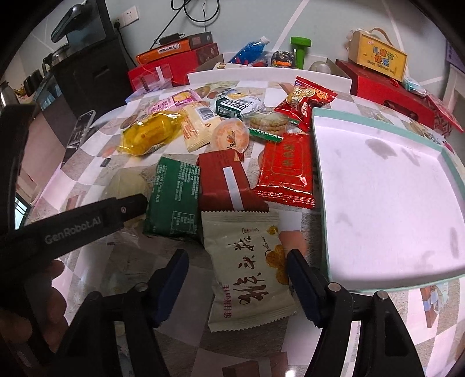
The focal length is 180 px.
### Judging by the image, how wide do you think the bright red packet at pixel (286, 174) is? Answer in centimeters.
5.2 cm

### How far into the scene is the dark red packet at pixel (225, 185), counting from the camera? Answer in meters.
0.151 m

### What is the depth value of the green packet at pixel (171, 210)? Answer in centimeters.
13.7 cm

